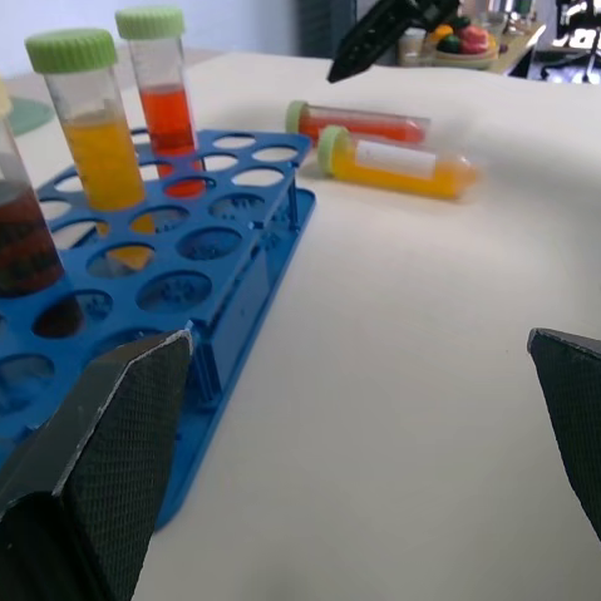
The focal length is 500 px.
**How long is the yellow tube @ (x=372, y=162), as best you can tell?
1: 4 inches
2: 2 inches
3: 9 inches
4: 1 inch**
1

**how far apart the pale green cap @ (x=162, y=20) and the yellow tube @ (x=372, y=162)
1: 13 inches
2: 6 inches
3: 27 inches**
2

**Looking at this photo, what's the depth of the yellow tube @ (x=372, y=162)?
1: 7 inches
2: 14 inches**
2

